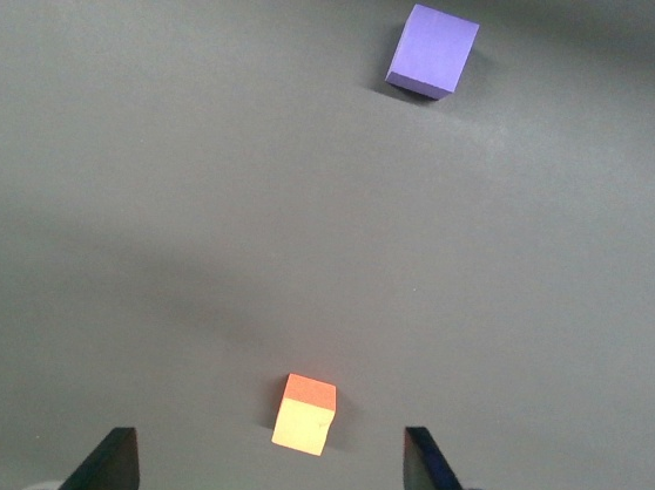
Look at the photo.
max dimension of the orange block near (308,403): 8.3 cm
width of the orange block near (308,403) in scene: 5.9 cm
the orange block near (308,403) range from camera: 51.7 cm
